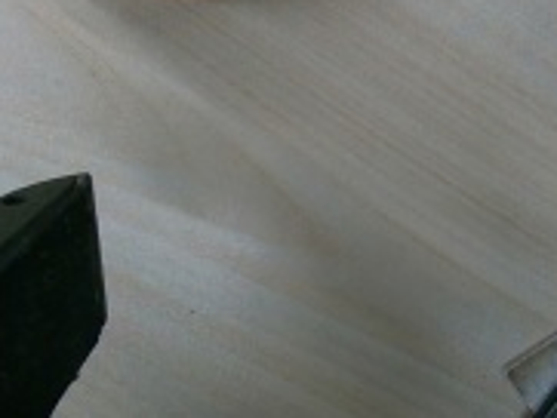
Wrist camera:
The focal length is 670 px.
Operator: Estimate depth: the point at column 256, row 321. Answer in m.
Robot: 0.142 meters
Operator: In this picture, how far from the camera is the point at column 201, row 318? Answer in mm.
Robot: 143 millimeters
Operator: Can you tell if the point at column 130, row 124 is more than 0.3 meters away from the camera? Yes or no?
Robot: No
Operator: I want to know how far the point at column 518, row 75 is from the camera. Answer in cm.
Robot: 12.4 centimeters
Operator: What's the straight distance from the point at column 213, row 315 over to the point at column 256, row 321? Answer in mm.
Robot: 9 millimeters
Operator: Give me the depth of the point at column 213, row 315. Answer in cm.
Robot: 14.3 centimeters
